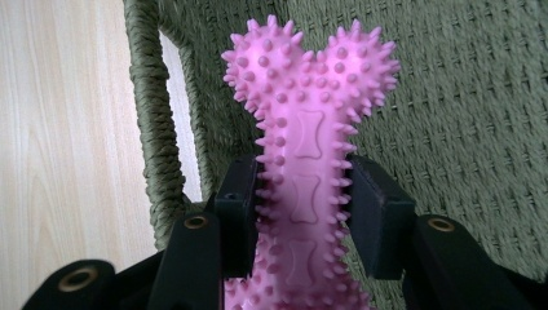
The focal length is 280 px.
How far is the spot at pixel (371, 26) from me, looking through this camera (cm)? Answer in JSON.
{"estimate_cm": 20.2}
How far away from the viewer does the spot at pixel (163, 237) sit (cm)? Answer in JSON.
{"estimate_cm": 8.1}
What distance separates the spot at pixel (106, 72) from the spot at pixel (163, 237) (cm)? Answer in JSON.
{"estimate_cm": 21.2}
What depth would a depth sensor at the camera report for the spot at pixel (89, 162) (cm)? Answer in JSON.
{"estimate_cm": 23.4}
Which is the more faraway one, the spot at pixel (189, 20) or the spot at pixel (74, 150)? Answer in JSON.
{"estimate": "spot at pixel (74, 150)"}
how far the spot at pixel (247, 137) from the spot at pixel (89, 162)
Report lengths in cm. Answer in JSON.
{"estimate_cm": 13.9}
